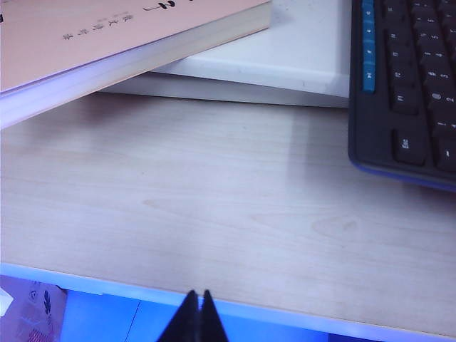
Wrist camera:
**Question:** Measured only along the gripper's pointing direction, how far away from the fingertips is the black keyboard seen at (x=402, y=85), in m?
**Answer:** About 0.115 meters along the axis.

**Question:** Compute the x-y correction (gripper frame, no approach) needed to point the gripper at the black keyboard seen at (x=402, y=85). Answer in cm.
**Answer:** It's 10.0 centimeters to the right and 2.8 centimeters up in the gripper's frame.

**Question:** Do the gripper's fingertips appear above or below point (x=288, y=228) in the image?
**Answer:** The gripper's fingertips appear below point (x=288, y=228) in the image.

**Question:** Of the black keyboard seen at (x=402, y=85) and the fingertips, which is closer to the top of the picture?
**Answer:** The black keyboard seen at (x=402, y=85) is nearer the top of the picture than the fingertips.

